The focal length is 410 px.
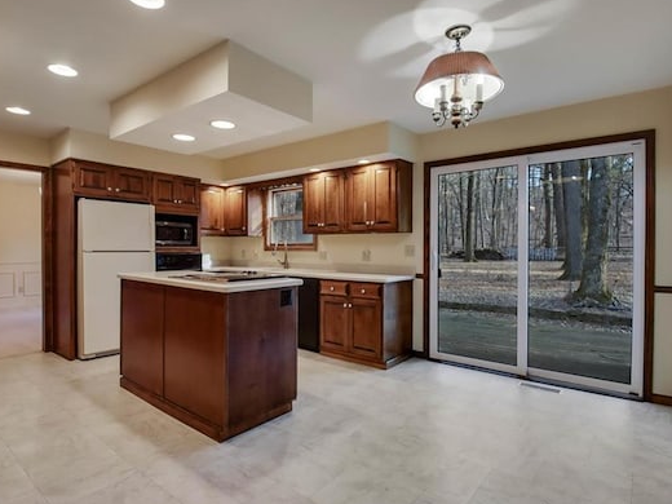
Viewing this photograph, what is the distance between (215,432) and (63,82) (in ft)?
9.53

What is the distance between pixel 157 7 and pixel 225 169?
3.93m

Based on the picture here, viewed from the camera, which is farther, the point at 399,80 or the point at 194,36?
the point at 399,80

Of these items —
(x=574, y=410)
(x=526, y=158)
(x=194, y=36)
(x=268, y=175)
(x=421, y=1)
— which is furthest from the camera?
(x=268, y=175)

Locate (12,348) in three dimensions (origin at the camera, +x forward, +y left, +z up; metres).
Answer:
(4.89, 3.91, -1.16)

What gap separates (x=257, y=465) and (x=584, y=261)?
10.8 feet

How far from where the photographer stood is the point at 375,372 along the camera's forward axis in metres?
4.04

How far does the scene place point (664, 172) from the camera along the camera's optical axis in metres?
3.26

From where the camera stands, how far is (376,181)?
4.60 m

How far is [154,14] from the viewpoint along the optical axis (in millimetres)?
2274

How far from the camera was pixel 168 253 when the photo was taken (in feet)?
17.2

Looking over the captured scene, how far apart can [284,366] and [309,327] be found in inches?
72.3

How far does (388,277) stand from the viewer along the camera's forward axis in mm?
4380

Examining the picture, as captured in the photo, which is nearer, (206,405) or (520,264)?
(206,405)

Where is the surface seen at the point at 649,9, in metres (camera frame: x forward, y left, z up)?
(2.22, -1.69, 1.30)

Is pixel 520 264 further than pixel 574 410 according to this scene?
Yes

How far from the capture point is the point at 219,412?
2.60 metres

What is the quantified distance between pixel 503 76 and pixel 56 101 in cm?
377

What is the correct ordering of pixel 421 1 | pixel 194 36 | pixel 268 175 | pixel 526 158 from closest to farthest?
1. pixel 421 1
2. pixel 194 36
3. pixel 526 158
4. pixel 268 175

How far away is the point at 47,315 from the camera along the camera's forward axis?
4788 millimetres

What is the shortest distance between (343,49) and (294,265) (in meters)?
3.53

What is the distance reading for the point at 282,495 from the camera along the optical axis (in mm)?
2000

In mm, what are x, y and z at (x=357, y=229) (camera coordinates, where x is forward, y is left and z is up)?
(4754, -248, 261)
